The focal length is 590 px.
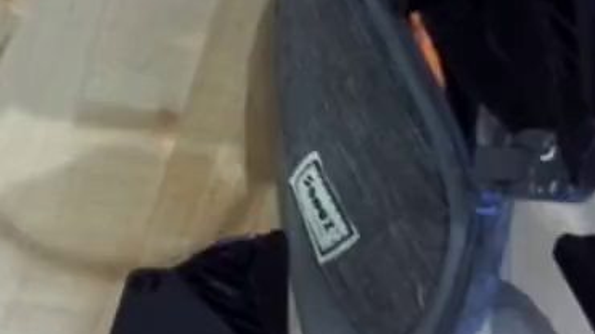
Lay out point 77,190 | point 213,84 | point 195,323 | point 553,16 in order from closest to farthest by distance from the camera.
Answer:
point 553,16 < point 195,323 < point 77,190 < point 213,84

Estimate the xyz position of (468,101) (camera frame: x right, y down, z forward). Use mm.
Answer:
(48, -18, 167)

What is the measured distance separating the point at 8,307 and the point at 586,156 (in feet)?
0.663

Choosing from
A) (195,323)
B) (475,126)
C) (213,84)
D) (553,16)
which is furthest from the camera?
(213,84)

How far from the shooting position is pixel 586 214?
28.0 cm

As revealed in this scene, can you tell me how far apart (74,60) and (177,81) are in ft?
0.162

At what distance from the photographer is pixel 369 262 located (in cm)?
19.6

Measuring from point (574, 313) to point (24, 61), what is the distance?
10.78 inches

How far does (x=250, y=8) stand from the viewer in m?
0.316

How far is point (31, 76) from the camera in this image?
27.3 centimetres

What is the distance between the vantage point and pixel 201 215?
0.820 feet

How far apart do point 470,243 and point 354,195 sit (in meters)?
0.042

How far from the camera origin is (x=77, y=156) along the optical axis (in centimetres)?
25.6

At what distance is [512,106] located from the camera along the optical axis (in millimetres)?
146

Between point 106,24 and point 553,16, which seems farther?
point 106,24

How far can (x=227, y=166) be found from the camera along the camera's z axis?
265 millimetres

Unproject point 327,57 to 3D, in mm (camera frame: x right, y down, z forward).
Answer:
(10, -37, 203)

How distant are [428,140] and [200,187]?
0.119m

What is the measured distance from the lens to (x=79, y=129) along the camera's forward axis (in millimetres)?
263

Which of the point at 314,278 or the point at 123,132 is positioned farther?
the point at 123,132

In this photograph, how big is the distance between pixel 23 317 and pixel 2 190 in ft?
0.186

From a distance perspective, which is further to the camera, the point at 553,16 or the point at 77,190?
the point at 77,190

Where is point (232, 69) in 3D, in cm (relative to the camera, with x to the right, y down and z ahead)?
(-3.2, -4.8, 29.3)
